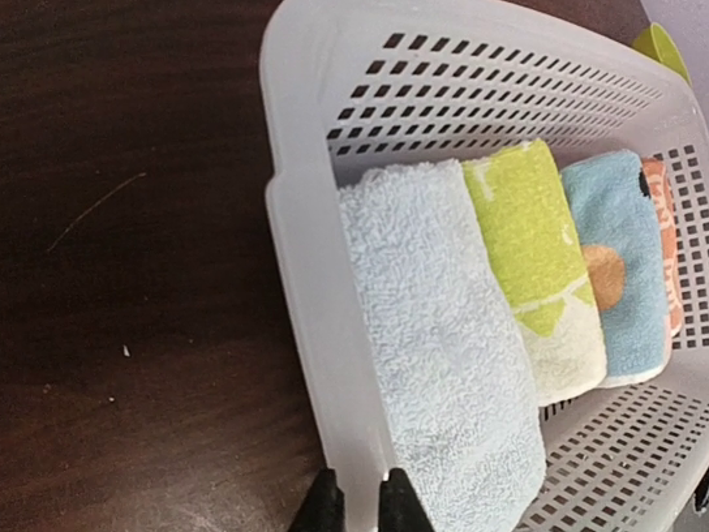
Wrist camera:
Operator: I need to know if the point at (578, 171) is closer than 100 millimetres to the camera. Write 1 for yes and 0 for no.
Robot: 0
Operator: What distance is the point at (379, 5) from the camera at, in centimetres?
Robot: Roughly 11.7 centimetres
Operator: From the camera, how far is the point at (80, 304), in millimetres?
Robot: Roughly 157 millimetres
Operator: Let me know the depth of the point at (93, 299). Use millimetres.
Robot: Roughly 160 millimetres
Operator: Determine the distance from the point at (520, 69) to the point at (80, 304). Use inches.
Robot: Roughly 8.4 inches
